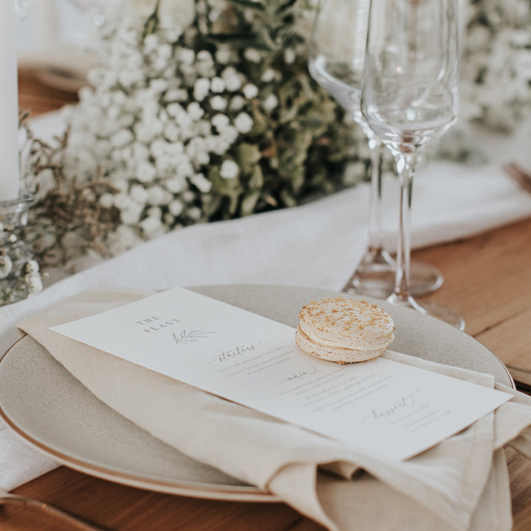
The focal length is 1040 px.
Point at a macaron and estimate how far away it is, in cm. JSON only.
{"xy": [344, 330], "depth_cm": 48.1}
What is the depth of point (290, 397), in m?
0.451
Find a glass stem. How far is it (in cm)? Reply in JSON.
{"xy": [405, 225], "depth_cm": 62.3}
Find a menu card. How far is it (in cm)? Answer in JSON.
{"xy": [287, 372], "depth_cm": 47.3}
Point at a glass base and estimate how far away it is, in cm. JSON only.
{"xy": [384, 276], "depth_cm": 71.7}
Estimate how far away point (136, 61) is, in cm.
73.5
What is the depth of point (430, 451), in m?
0.420
